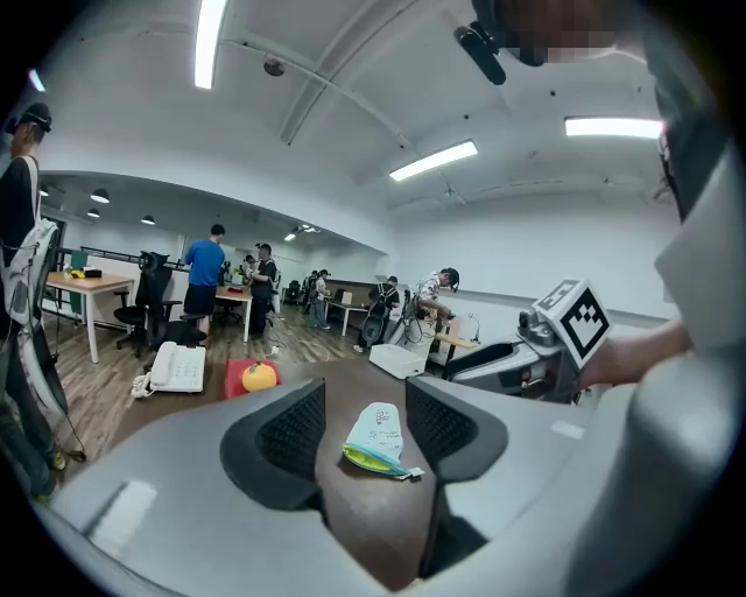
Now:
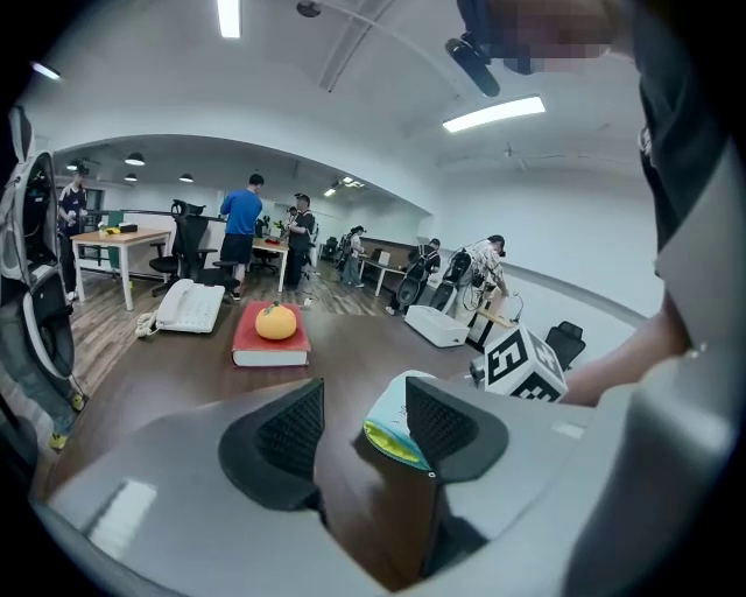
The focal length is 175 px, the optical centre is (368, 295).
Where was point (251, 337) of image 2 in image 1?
[240, 393]
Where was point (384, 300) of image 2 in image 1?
[351, 339]
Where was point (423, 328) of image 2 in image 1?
[386, 364]
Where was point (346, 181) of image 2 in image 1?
[305, 227]
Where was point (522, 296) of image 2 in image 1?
[478, 317]
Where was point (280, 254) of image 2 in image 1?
[243, 303]
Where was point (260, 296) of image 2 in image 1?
[226, 347]
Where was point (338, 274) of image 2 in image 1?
[304, 318]
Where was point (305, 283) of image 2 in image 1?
[270, 331]
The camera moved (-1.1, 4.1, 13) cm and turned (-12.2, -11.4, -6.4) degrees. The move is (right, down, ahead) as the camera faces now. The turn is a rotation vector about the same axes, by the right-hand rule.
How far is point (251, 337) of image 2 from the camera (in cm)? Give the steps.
In image 1: (240, 393)
Lens distortion: too large to triangulate
Estimated depth: about 36.8 cm
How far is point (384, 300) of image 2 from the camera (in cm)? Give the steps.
In image 1: (351, 339)
Lens distortion: small
Without the rotation = (351, 339) rotated by (12.2, 11.4, 6.4) degrees = (383, 301)
Disparity in x = 383 - 384 = -1 px, too small to triangulate
Estimated depth: about 418.0 cm
